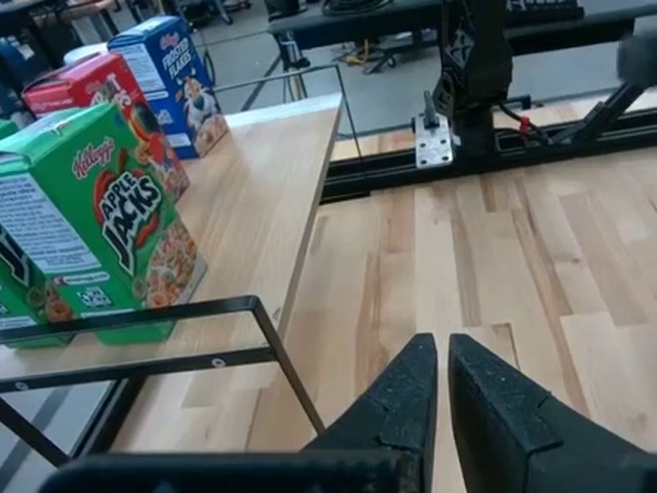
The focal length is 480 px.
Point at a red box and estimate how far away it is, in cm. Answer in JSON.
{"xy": [93, 81], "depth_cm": 34.7}
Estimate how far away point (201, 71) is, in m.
0.50
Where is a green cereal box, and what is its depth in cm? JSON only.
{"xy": [80, 204], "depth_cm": 23.3}
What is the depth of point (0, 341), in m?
0.27
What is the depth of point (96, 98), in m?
0.35
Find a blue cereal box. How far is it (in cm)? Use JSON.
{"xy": [152, 45], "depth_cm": 43.3}
